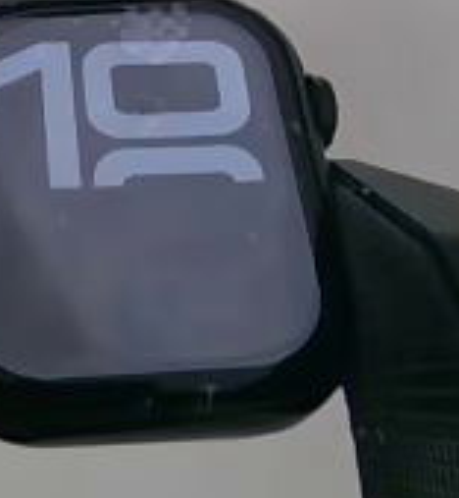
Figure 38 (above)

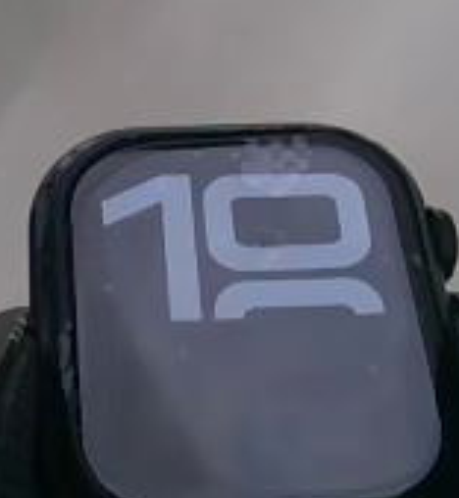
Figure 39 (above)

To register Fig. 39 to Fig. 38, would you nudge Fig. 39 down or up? up
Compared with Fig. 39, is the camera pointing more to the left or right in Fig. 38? right
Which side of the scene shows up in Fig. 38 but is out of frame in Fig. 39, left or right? right
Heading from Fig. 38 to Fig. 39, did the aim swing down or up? up
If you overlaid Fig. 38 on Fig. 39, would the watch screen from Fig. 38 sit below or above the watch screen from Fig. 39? above
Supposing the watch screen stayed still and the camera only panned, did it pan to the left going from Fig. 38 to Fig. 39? yes
